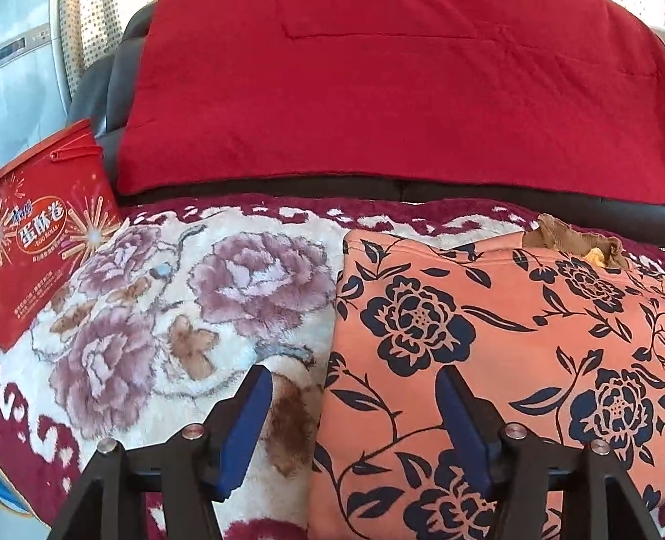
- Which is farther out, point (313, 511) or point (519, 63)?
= point (519, 63)
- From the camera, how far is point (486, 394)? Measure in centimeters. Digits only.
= 16.0
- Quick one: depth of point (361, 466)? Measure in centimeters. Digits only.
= 14.3
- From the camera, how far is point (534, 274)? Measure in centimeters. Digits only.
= 21.9
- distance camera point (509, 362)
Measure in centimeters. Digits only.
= 16.8
